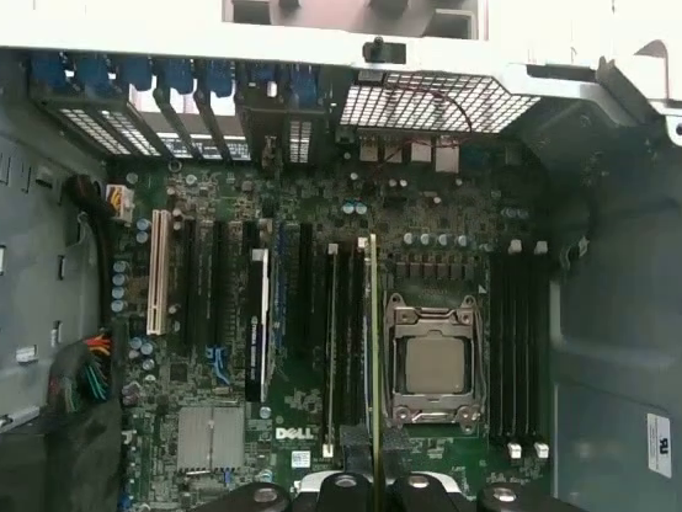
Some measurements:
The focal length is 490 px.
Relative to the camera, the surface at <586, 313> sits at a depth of 13.1 inches.
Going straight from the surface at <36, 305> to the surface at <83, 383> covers 2.7 inches.
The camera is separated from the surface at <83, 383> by 11.9 inches.
